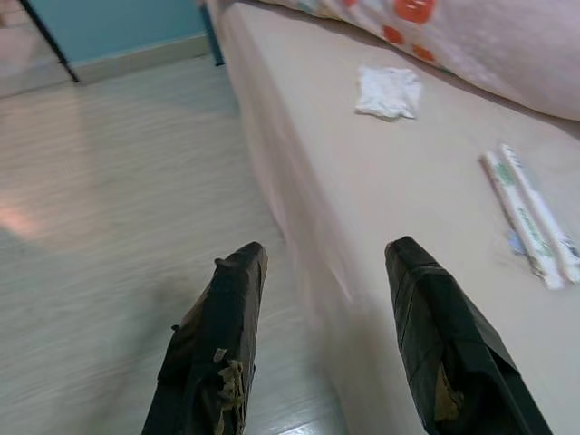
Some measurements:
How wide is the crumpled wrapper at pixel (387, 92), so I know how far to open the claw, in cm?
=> roughly 6.9 cm
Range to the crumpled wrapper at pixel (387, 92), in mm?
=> Close to 414 mm.
